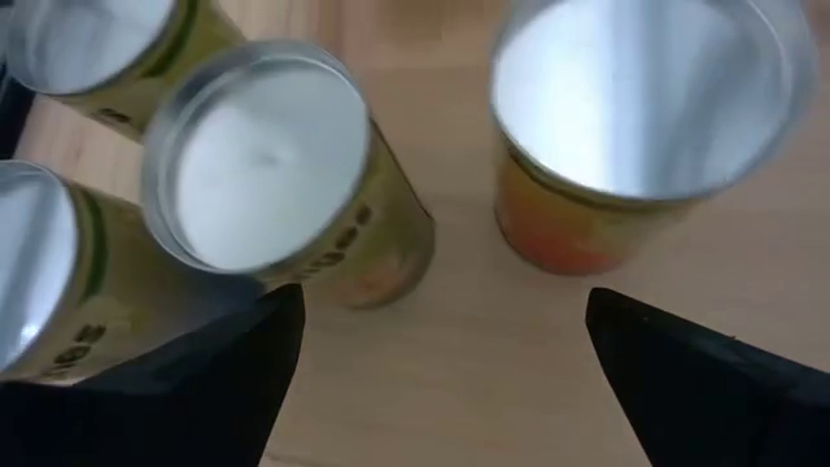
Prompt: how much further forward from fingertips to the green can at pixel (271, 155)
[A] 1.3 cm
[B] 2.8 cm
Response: [A] 1.3 cm

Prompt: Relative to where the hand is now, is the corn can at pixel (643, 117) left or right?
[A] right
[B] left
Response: [A] right

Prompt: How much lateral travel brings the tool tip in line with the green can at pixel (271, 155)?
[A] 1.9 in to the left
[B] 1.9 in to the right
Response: [A] 1.9 in to the left

